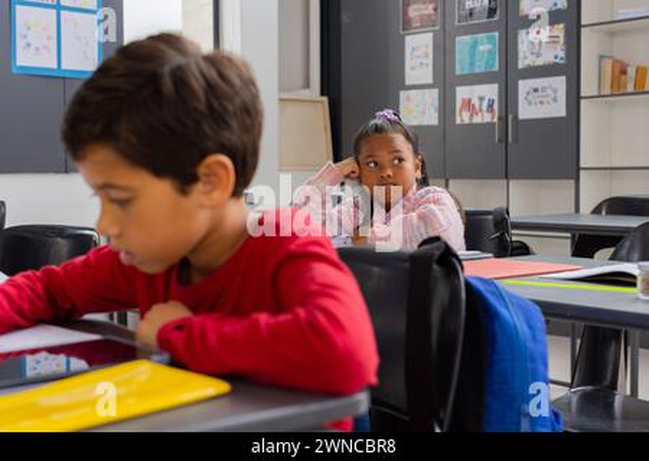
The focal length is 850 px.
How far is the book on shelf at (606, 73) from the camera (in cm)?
540.2
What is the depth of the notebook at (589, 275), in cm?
199.7
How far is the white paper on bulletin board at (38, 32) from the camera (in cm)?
358.2
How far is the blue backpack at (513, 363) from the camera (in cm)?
125.0
